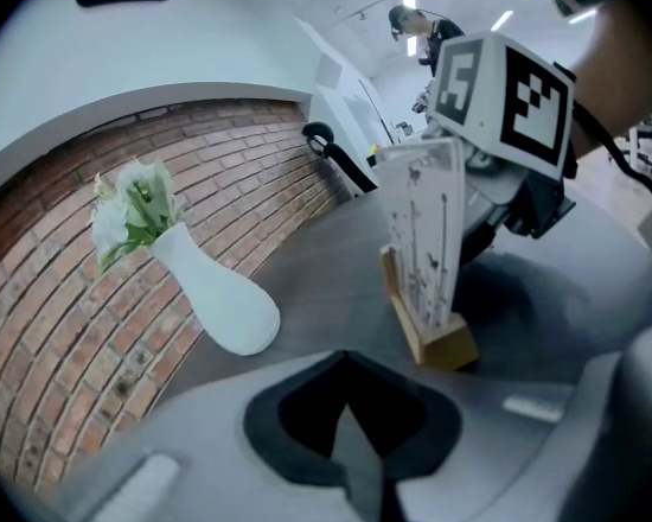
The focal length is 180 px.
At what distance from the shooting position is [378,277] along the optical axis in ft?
0.789

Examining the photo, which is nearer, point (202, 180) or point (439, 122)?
point (439, 122)

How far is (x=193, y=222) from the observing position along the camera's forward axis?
47.1 cm

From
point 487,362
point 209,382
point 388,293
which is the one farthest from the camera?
point 209,382

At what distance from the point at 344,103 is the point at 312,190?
0.936 meters

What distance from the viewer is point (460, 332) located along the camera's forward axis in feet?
0.320

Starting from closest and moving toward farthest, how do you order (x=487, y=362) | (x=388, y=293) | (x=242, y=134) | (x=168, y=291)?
(x=487, y=362) → (x=388, y=293) → (x=168, y=291) → (x=242, y=134)

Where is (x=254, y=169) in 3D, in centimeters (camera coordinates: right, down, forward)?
(-30.3, -38.6, 68.1)

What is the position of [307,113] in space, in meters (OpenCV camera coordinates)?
(-0.136, -1.026, 1.039)

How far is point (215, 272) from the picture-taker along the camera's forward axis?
0.217m

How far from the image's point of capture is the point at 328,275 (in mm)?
315

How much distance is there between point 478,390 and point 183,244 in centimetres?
31.8

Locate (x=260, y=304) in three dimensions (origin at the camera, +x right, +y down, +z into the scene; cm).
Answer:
(-9.5, 6.2, 24.7)

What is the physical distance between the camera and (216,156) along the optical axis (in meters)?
0.553

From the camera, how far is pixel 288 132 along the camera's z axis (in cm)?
90.0

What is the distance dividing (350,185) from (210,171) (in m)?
0.973

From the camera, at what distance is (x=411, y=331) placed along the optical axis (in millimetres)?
126

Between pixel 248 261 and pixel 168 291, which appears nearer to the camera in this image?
pixel 168 291

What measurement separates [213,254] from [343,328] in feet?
1.595

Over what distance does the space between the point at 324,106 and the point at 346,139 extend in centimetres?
27.6

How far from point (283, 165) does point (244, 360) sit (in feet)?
2.816

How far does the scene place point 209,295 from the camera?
8.01 inches

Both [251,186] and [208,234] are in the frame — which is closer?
[208,234]
